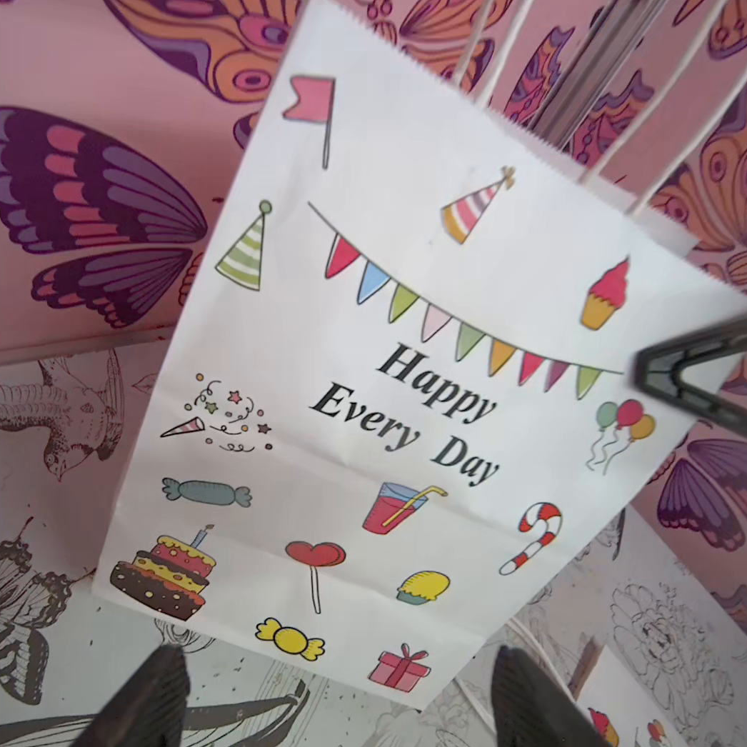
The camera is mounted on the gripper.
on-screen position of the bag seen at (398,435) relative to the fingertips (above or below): Above.
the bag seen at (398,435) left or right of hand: Right.
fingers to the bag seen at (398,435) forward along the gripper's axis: 11.4cm.
